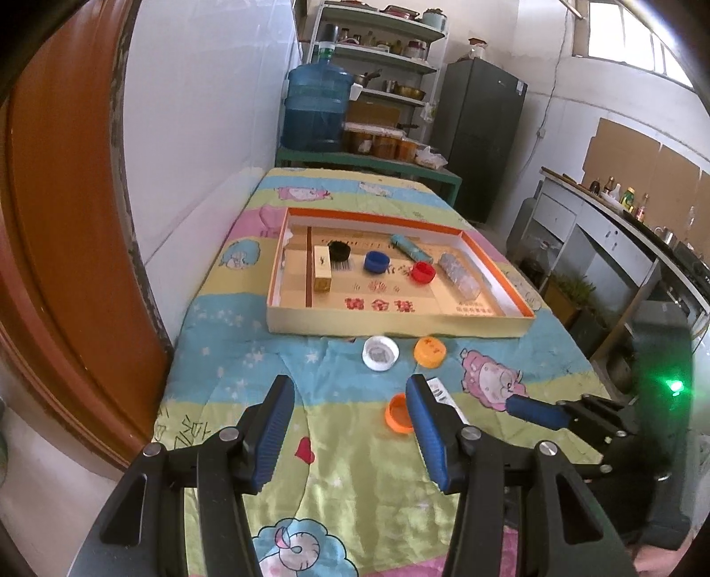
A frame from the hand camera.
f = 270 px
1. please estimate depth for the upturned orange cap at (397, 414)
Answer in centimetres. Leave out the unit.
19.1
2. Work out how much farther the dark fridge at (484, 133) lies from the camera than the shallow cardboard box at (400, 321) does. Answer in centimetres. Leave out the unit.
139.3
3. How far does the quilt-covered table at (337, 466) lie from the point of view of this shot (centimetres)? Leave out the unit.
15.8
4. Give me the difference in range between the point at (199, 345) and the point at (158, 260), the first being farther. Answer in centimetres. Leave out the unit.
3.0
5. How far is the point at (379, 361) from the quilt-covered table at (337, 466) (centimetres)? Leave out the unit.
9.9
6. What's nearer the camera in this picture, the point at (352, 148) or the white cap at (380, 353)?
white cap at (380, 353)
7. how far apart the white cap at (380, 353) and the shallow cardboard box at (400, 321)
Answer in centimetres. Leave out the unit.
3.3
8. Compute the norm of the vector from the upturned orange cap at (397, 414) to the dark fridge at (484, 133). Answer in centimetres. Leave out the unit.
229.8
